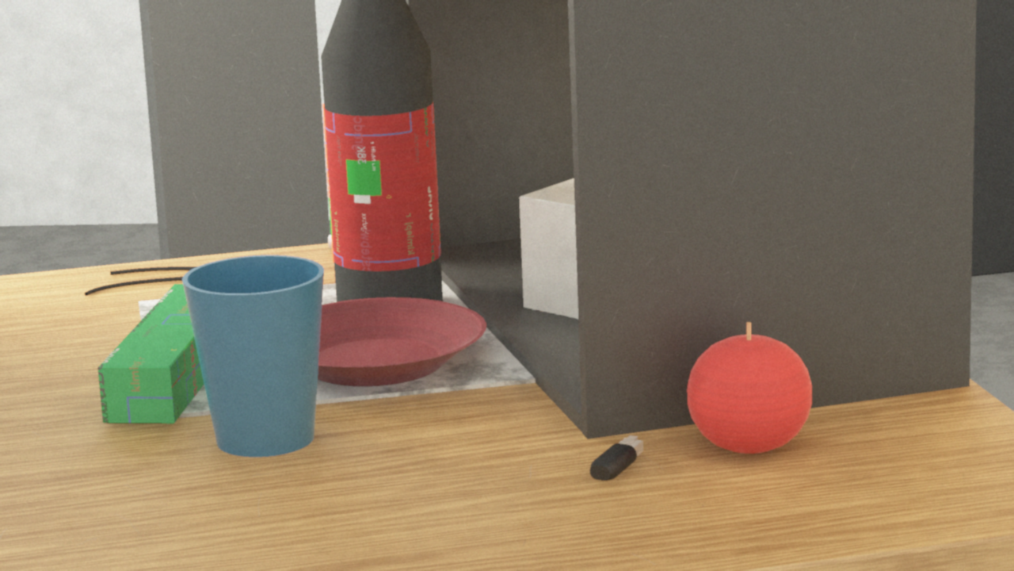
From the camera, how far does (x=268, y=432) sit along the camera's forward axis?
4.595 feet

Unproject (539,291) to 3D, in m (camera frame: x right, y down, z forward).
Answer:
(0.022, 0.004, 1.626)

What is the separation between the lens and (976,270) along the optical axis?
4420 mm

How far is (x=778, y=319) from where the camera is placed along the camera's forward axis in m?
1.427

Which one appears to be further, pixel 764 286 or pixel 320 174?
pixel 320 174

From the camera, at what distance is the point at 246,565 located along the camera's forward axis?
4.102ft

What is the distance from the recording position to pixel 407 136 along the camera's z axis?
5.270 feet

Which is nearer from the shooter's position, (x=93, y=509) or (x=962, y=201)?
(x=93, y=509)

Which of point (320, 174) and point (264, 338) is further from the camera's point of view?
point (320, 174)

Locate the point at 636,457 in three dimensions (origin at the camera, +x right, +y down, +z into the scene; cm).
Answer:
(7.6, 10.0, 136.8)

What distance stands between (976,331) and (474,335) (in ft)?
8.855

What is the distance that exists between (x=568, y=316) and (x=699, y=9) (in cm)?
32.0

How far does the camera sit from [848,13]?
1.386 meters

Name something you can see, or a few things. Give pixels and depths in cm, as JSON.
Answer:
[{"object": "box", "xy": [153, 366], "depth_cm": 145.2}, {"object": "plug", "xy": [616, 458], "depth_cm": 134.9}]

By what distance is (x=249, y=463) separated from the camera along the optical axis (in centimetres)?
139.7

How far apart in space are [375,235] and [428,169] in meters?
0.059

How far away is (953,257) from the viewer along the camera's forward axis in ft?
4.755

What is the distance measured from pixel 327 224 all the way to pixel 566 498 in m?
1.876
